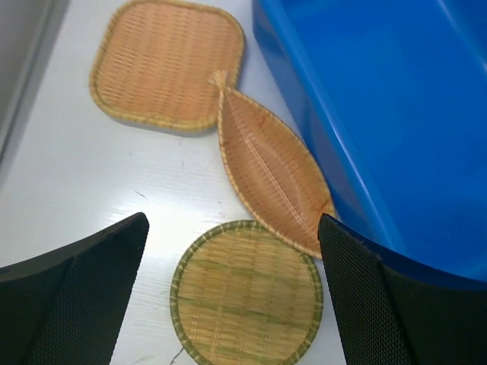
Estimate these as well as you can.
Question: How far away along the pointing direction is the leaf-shaped tray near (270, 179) from the gripper fingertips? Round it.
Answer: approx. 7 inches

Question: left or right of the gripper, the leaf-shaped tray?
Answer: right

